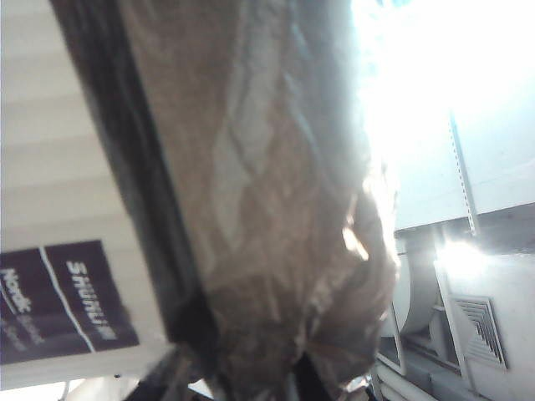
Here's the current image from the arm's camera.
**Tell me the distance from the viewpoint to the crinkled bag at (267, 210).
A) 3.4 inches B) 1.8 inches**
A

**How far left/right must the TCP travel to sit in line with the crinkled bag at (267, 210), in inches?**
Right: 0.3 inches

**To aim straight at the crinkled bag at (267, 210), how far up or down in the gripper frame should the gripper travel?
A) down: 1.4 inches B) up: 1.4 inches**
B

